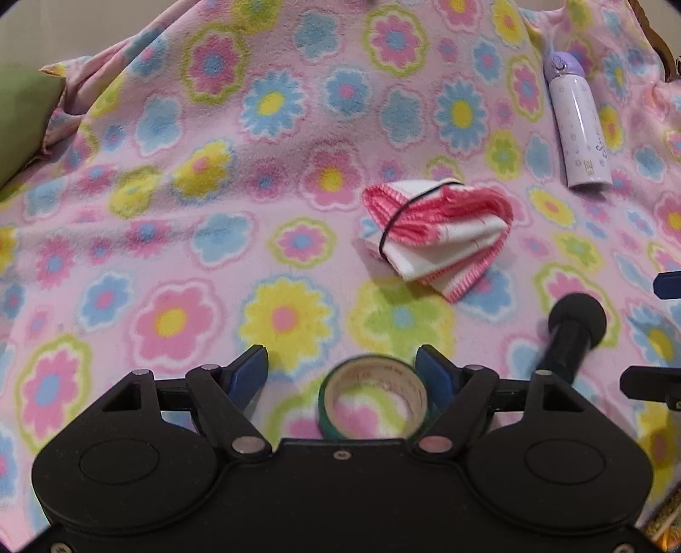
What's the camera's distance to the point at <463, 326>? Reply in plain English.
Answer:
Somewhere near 16.9 cm.
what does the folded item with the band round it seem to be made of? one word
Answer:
Fabric
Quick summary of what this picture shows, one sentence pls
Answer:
A black gripper faces a pink flowered blanket holding a roll of tape, a banded pink-and-white folded cloth, a black microphone-like object and a pale bottle with a lavender cap.
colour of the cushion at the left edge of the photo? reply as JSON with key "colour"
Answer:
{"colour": "green"}
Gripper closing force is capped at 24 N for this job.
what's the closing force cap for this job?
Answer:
The closing force is capped at 24 N.
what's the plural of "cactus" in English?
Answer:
The plural of "cactus" is "cacti" or "cactuses".
